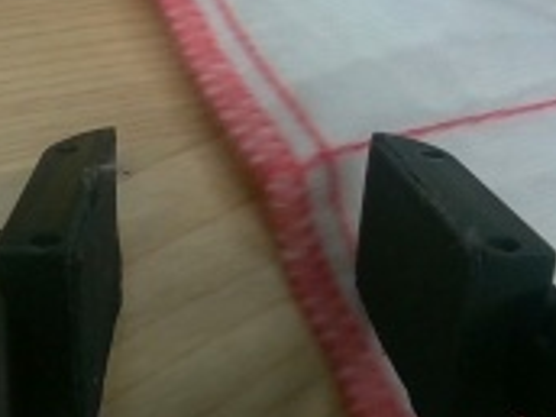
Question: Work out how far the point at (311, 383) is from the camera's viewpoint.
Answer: 0.107 m

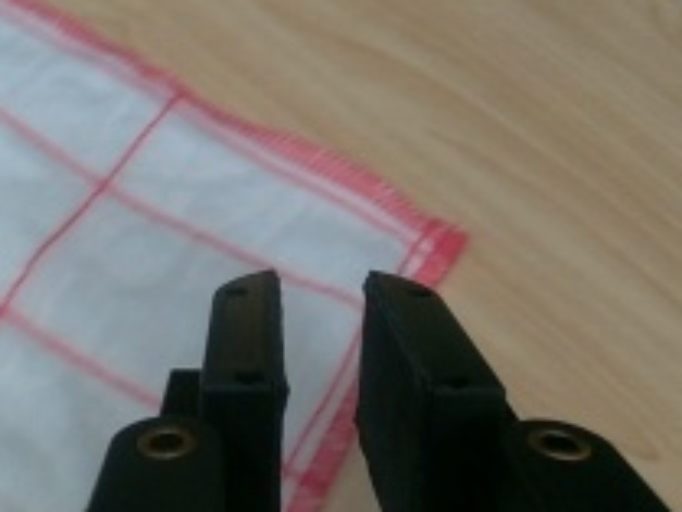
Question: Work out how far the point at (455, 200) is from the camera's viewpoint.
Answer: 0.225 m

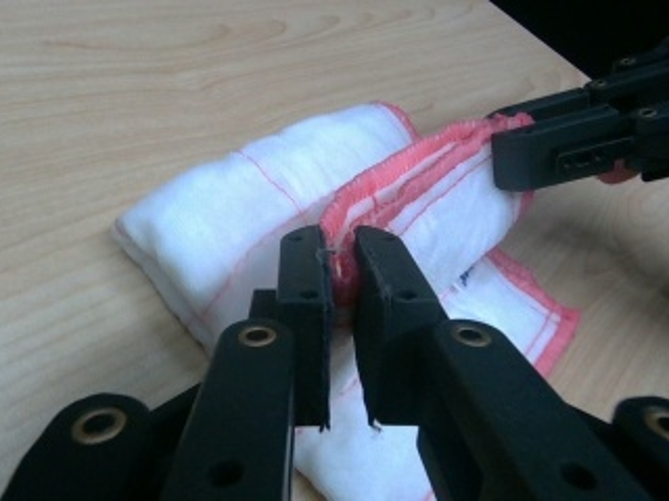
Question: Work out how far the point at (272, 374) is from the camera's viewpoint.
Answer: 0.063 m

